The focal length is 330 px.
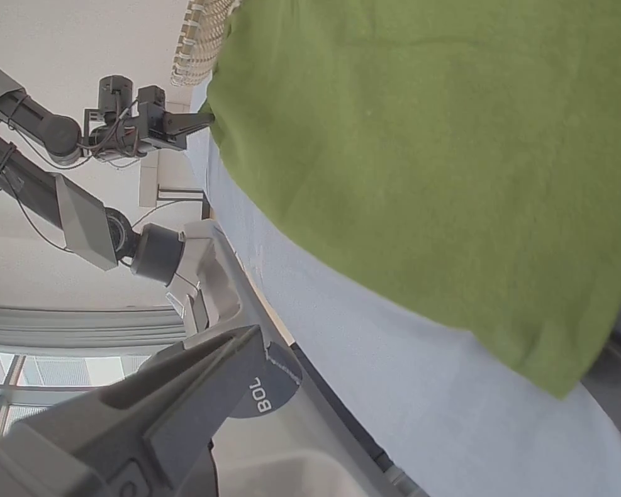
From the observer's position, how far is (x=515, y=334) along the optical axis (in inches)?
2.74

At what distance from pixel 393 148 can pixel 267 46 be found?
0.203 meters

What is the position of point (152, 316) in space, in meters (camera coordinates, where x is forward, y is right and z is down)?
(3.922, -1.881, 0.837)

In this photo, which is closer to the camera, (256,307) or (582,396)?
(582,396)

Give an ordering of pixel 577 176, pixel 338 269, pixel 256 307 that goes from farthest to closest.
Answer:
pixel 256 307 > pixel 338 269 > pixel 577 176

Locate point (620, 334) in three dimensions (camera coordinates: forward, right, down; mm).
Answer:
(54, 69, 25)

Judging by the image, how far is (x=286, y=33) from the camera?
20.7 centimetres

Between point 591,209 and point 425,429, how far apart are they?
0.103m

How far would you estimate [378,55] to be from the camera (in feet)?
0.378

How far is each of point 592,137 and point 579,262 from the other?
1.11 inches

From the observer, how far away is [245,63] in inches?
11.49

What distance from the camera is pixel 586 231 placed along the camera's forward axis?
53 mm

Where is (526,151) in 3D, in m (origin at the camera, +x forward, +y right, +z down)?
(0.065, 0.053, -0.022)

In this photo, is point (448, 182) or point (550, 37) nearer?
point (550, 37)

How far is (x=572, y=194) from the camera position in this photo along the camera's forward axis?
0.055 meters

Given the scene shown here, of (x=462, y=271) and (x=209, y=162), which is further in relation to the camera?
(x=209, y=162)

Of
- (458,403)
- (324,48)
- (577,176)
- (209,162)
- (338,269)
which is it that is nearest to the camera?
(577,176)

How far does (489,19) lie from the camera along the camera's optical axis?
0.231ft

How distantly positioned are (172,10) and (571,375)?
3.198 metres

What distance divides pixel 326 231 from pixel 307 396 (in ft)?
0.483

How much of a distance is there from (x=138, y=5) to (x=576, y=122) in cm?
321.3

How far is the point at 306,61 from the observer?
0.174m

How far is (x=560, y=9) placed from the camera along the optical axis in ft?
0.162
